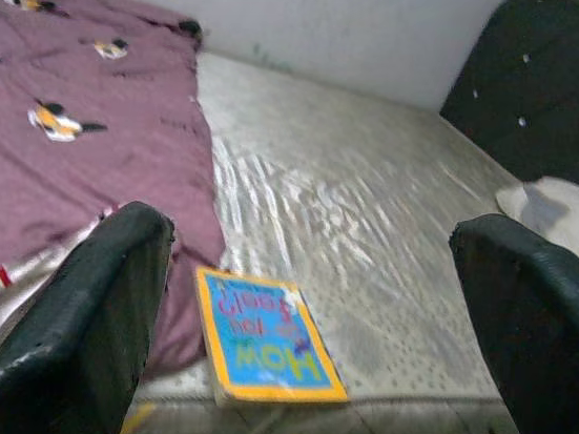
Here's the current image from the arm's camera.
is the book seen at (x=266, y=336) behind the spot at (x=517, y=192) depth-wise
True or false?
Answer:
false
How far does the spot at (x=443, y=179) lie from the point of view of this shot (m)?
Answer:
~1.239 meters
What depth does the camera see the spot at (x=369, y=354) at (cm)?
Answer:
~57.5 centimeters
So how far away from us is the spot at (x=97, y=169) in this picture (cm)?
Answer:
~66.8 centimeters
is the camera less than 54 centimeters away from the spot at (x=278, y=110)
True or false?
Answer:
false
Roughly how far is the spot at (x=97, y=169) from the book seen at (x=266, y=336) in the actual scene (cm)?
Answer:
~38.4 centimeters
